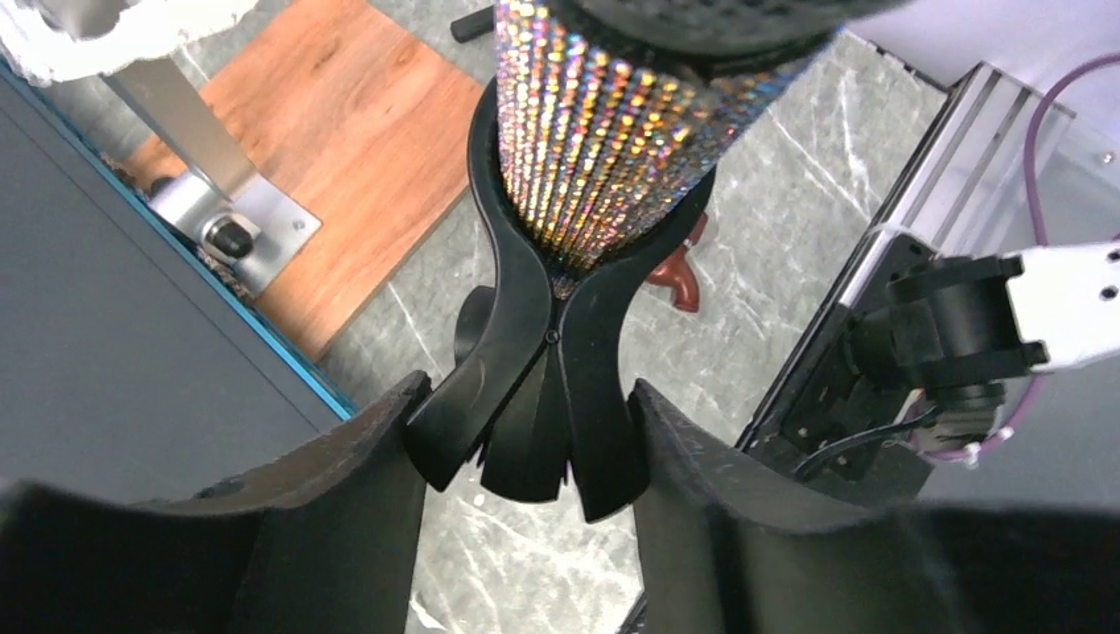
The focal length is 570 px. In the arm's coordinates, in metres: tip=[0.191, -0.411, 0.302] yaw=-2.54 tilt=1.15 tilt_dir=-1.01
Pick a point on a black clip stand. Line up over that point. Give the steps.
Black clip stand: pixel (526, 403)
Spot straight below the gripper: (535, 387)
Offset right in the picture ≈ -0.003 m
Offset up in the picture ≈ -0.008 m
Picture right, in the arm's axes = (cos(yaw), sin(yaw)) = (cos(-2.54), sin(-2.54)) = (-0.824, -0.566)
Picture up, in the arm's axes = (-sin(yaw), cos(yaw)) = (0.566, -0.824)
Move = offset right · picture right + offset up · picture up = -0.003 · (-0.824, -0.566) + (-0.008) · (0.566, -0.824) = (-0.002, 0.008) m
New position = tip + move = (0.191, -0.411) + (-0.002, 0.008) = (0.189, -0.403) m
Length of the move = √((-0.002)² + 0.008²) = 0.008 m
Lined up before the move (within 0.02 m)? 0.008 < 0.02, so yes
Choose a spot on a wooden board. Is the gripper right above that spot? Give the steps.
Wooden board: pixel (340, 99)
Spot straight below the gripper: (535, 387)
Offset right in the picture ≈ -0.155 m
Offset up in the picture ≈ 0.269 m
Picture right, in the arm's axes = (cos(yaw), sin(yaw)) = (cos(-2.54), sin(-2.54)) = (-0.824, -0.566)
Picture up, in the arm's axes = (-sin(yaw), cos(yaw)) = (0.566, -0.824)
Move = offset right · picture right + offset up · picture up = -0.155 · (-0.824, -0.566) + 0.269 · (0.566, -0.824) = (0.280, -0.134) m
New position = tip + move = (0.191, -0.411) + (0.280, -0.134) = (0.471, -0.545) m
Length of the move = √(0.280² + (-0.134)²) = 0.310 m
Lined up (within 0.02 m)? 0.310 ≥ 0.02, so no
